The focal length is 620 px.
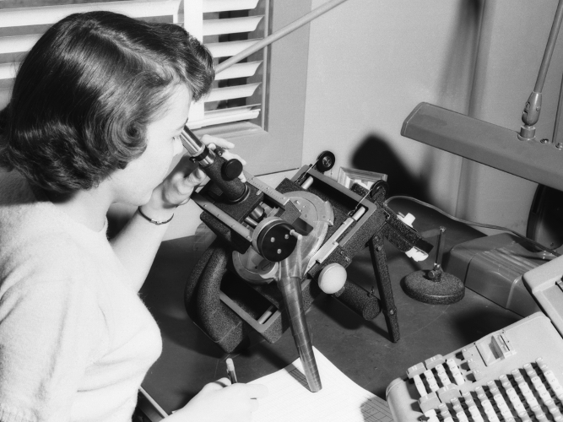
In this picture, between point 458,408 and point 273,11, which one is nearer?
point 458,408

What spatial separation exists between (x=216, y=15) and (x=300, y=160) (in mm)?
388

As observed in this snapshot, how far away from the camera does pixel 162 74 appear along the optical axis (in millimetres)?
716

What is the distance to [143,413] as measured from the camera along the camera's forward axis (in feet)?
3.10

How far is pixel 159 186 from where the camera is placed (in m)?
1.05

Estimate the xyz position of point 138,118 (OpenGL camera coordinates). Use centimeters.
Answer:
(-16, 11, -70)

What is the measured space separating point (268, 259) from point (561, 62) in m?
1.61

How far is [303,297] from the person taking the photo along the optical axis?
1004 millimetres

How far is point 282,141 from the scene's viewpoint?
57.2 inches

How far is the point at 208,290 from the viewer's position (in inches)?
39.8

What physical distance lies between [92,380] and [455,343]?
63 cm

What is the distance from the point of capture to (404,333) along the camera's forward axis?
112 centimetres

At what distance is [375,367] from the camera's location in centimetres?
103

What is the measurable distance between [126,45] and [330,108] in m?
0.88

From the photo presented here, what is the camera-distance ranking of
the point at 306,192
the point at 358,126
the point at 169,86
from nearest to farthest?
the point at 169,86, the point at 306,192, the point at 358,126

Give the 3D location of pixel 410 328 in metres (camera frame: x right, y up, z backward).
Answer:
(0.23, -0.21, -1.13)

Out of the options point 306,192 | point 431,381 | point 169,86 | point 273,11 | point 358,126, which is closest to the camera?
point 169,86

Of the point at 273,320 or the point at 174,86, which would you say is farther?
the point at 273,320

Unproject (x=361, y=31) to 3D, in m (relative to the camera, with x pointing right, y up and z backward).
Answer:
(0.19, 0.43, -1.50)

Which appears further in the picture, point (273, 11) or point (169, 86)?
point (273, 11)

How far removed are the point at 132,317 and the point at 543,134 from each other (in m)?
1.80

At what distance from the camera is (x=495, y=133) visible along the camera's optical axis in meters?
1.16

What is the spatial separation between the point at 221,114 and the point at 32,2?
0.45 m
